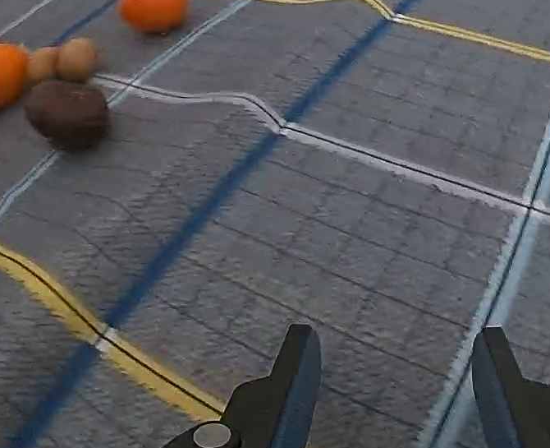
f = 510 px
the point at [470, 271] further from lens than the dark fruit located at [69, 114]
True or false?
False.
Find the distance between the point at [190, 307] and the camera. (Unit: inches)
The camera is 6.2 inches from the point at [190, 307].
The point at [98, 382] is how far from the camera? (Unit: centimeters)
That's 14.5 centimeters.
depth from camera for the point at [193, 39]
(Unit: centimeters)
27.5 centimeters from the camera.
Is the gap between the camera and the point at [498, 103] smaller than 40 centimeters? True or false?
True.
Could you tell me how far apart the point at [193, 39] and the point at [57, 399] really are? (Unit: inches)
Just about 8.2 inches.
